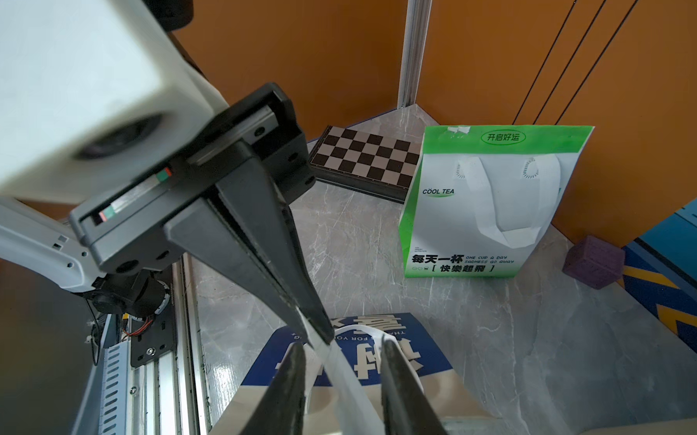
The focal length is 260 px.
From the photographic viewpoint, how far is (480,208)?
1.156 ft

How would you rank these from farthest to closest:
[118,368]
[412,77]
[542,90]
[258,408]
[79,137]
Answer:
[412,77] > [542,90] > [118,368] > [258,408] > [79,137]

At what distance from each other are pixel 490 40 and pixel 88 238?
68.4 cm

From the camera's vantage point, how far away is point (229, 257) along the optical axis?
104mm

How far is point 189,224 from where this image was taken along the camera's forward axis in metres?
0.10

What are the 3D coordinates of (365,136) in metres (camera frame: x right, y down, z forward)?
(0.042, -0.198, 0.672)

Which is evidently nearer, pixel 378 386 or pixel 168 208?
pixel 168 208

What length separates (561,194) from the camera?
1.174 feet

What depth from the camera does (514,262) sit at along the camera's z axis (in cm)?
45.2

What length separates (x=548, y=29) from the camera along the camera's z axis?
436mm

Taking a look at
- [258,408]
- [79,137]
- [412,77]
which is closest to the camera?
[79,137]

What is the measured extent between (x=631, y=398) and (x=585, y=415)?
0.08 metres

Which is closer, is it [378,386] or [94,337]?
[378,386]

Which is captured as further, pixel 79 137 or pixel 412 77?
pixel 412 77

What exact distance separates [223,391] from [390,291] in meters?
0.31

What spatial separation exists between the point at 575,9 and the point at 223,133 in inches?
21.97

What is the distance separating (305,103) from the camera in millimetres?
694

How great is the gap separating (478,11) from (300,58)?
0.39 m

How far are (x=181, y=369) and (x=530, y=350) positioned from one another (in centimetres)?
56.3

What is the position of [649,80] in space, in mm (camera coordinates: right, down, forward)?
(412, -176, 358)

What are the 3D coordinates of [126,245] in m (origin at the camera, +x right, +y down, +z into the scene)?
(-0.083, 0.010, 0.097)

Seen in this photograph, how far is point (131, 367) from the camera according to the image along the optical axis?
0.44 meters

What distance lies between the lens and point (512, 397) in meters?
0.40
